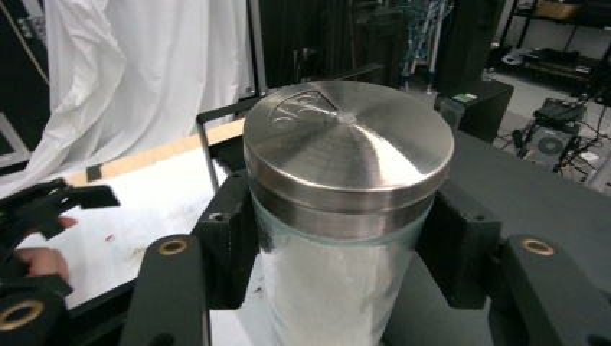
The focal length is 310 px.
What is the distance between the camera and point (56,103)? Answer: Around 1416 mm.
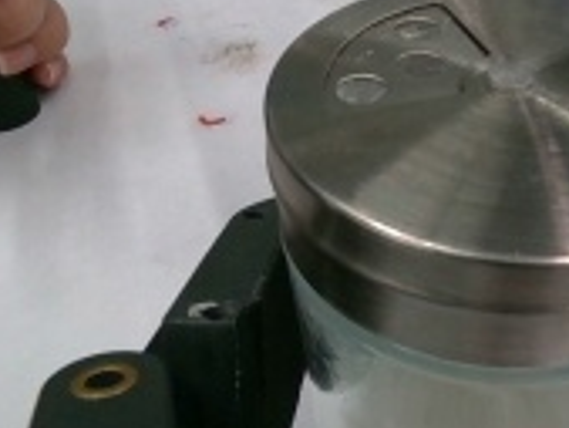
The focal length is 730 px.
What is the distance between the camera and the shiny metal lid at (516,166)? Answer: Around 51 mm.
